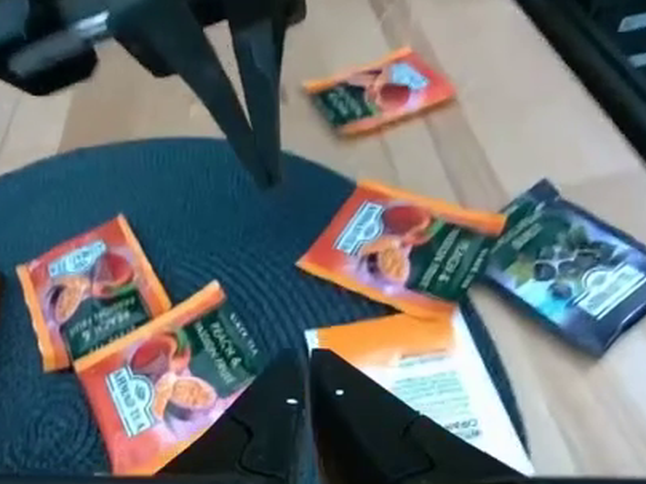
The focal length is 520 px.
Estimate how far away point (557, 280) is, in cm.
22.0
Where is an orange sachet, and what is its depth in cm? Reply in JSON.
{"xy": [402, 248], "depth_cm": 24.1}
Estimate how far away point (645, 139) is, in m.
0.261
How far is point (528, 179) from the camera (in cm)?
26.1
